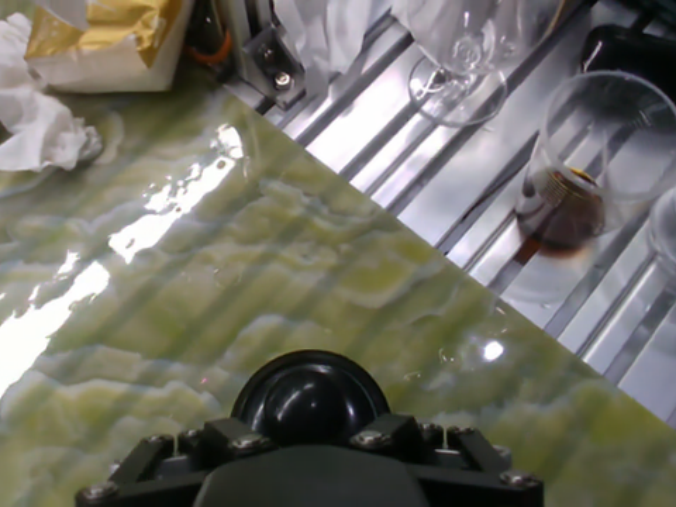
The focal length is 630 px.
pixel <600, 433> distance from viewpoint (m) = 0.35
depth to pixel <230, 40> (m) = 0.42
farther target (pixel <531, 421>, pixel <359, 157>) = pixel <359, 157>
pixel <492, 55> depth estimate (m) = 0.39
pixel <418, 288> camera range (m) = 0.39
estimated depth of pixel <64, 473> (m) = 0.34
